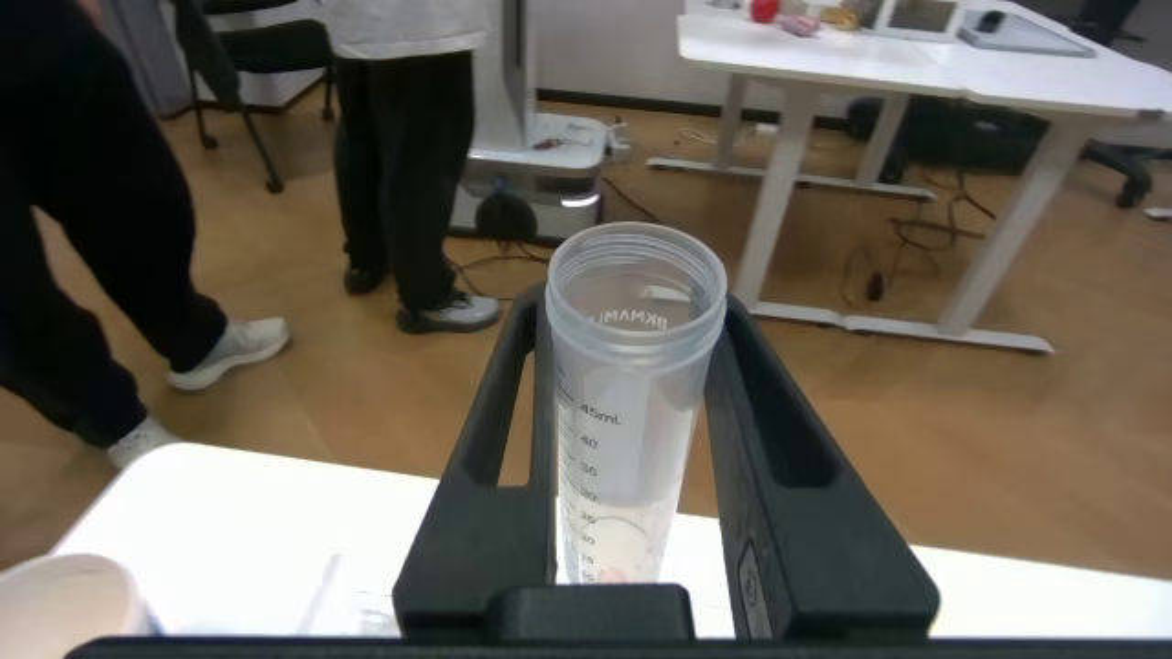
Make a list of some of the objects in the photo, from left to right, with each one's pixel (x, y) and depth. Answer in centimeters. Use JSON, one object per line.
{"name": "white cup", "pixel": [50, 606], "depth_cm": 24.7}
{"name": "white desk", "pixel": [215, 540], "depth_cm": 36.1}
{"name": "black chair", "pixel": [220, 59], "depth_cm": 169.7}
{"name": "white robot base", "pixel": [559, 176], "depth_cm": 179.9}
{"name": "white desk", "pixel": [1083, 97], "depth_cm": 119.6}

